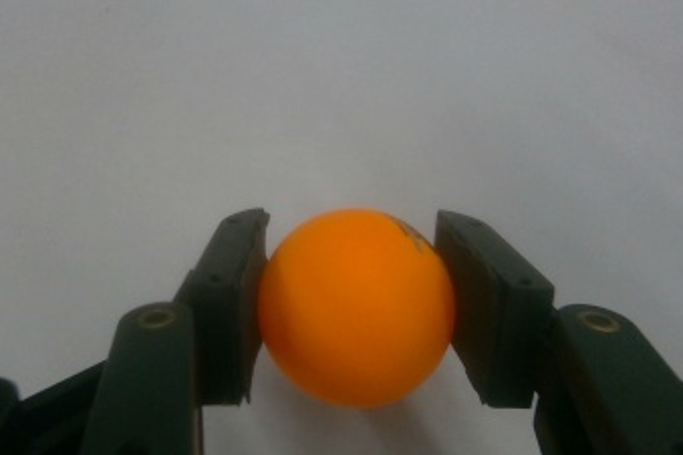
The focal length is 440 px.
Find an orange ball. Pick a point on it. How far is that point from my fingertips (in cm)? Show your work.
Where the fingertips would meet: pixel (344, 238), depth ≈ 11.2 cm
Orange ball: pixel (355, 302), depth ≈ 7.4 cm
Forward = object depth - fingertip depth = 7.4 - 11.2 = -3.8 cm
Right of the fingertips ≈ -0.1 cm
Down from the fingertips ≈ 0.9 cm
Total distance = √(forward² + right² + down²) = √((-3.8)² + (-0.1)² + 0.9²) = 3.9 cm
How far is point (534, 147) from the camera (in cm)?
15.3
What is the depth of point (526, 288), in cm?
6.8
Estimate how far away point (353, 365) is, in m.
0.074
